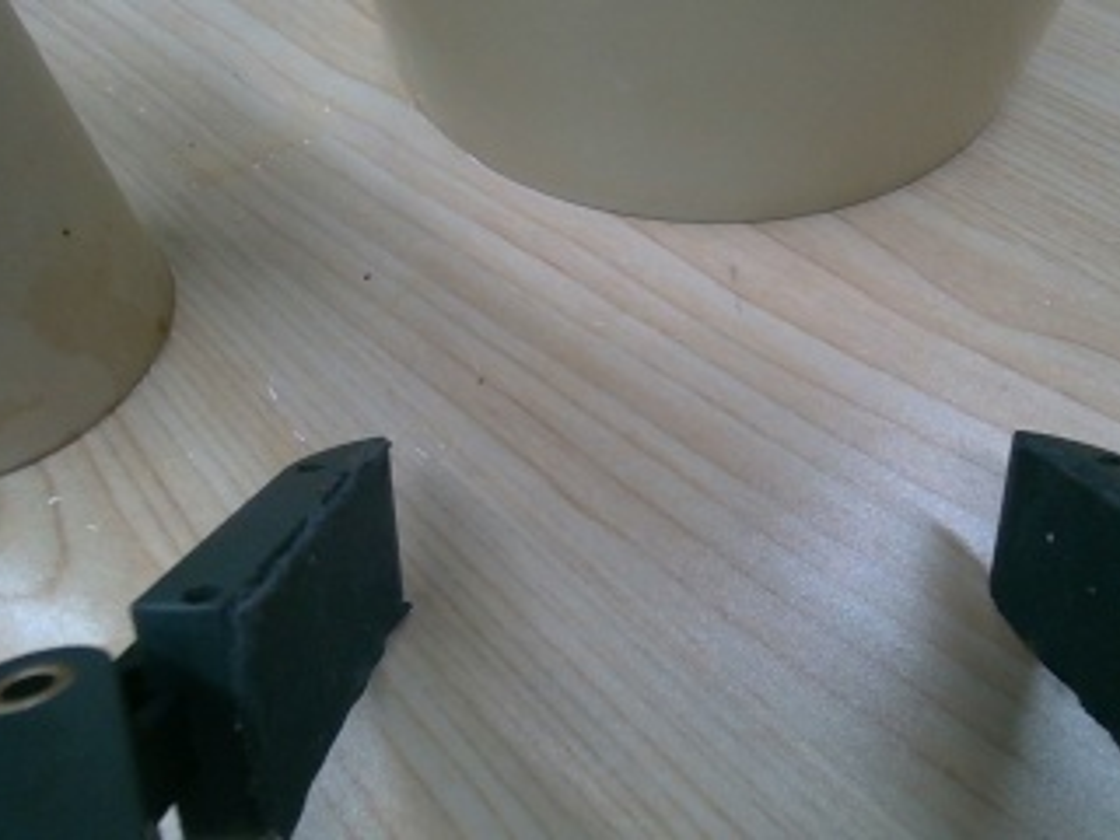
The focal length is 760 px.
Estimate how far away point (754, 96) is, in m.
0.110
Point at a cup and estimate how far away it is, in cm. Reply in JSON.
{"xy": [670, 110], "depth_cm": 11.3}
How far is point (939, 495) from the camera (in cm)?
10.8
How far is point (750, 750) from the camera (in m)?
0.092
